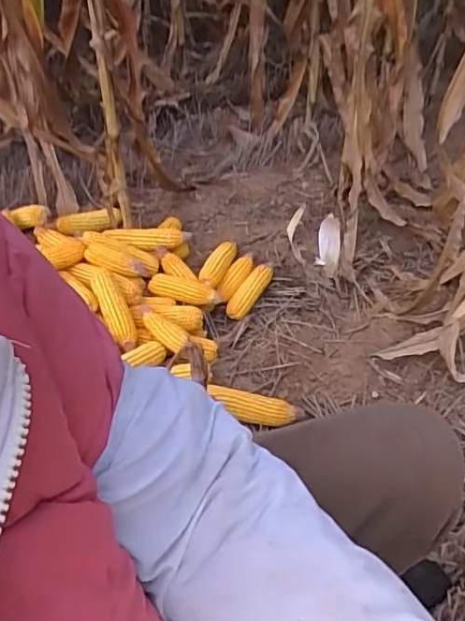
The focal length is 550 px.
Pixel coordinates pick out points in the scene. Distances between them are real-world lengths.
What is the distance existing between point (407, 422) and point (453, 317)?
658 mm

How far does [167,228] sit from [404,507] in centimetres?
97.2

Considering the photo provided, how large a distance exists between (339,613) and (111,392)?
177 millimetres

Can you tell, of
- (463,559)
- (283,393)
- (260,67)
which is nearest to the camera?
(463,559)

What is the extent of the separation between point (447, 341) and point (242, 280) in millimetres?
474

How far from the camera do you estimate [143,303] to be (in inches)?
47.23

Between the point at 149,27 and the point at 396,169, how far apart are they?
164.2cm

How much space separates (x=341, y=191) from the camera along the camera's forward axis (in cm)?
145.7

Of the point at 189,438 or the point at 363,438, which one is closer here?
the point at 189,438

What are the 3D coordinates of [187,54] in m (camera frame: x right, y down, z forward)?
(-0.222, -1.262, 2.688)

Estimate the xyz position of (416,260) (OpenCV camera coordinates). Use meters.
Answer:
(0.486, -0.131, 1.436)

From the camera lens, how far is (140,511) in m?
0.31

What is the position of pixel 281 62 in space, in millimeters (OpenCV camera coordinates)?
(227, -1159, 2534)

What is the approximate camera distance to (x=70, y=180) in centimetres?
166.2

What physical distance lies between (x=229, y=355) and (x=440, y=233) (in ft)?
2.16

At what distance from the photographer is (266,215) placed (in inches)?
58.94

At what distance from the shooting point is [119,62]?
1436 millimetres

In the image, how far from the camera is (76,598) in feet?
0.77

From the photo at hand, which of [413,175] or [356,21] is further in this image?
[413,175]

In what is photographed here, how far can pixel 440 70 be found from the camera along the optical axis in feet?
7.07

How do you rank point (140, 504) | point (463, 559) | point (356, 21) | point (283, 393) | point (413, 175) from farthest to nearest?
point (413, 175) > point (356, 21) > point (283, 393) > point (463, 559) > point (140, 504)

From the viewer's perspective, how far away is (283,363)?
1188mm

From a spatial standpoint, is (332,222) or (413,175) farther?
(413,175)
